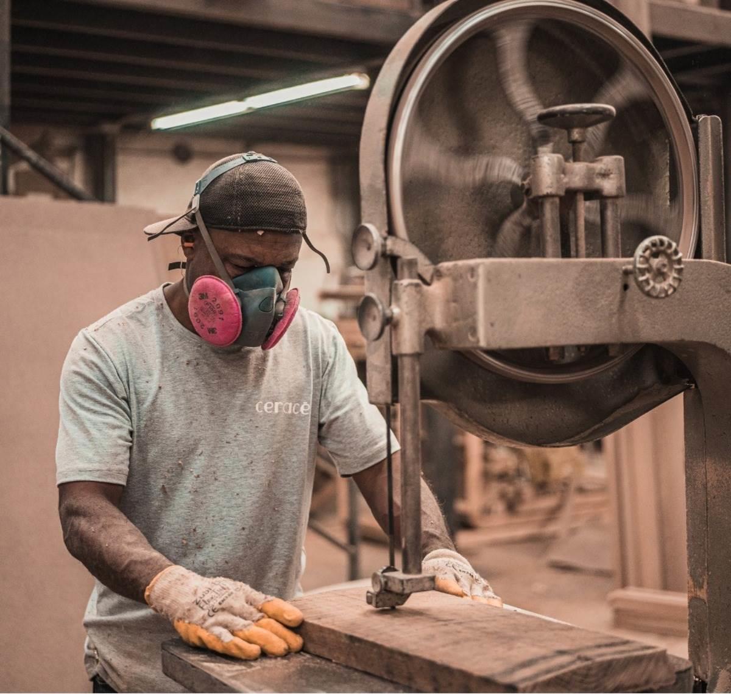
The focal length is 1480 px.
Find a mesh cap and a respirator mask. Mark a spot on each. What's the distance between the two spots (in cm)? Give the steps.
Mesh cap: pixel (243, 201), depth ≈ 240.0 cm
Respirator mask: pixel (239, 294), depth ≈ 238.6 cm
Gap across the image ≈ 15.1 cm
Depth gap = 240.0 − 238.6 = 1.4 cm
Distance = √(gap across the image² + depth gap²) = √(15.1² + 1.4²) = 15.2 cm
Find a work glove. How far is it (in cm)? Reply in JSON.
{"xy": [223, 614], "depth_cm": 209.8}
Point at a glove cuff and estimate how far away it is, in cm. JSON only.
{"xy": [165, 585], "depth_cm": 215.5}
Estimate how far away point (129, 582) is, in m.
2.216
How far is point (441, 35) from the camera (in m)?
2.020
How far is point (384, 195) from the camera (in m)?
1.984
